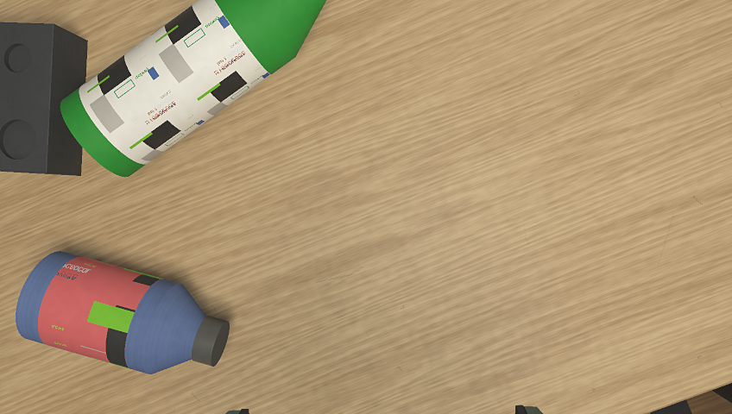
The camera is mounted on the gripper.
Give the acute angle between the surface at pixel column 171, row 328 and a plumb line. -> 50 deg
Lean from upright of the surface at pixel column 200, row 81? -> 53 deg
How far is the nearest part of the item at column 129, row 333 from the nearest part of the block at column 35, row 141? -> 51 millimeters
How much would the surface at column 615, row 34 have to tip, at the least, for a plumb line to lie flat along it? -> 90 deg
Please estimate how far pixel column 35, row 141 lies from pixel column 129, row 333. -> 143 millimeters
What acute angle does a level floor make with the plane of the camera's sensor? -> 5 deg
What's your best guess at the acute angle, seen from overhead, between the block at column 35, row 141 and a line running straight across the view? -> 87 deg
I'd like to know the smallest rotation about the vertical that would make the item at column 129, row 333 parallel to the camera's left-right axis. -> 14 deg
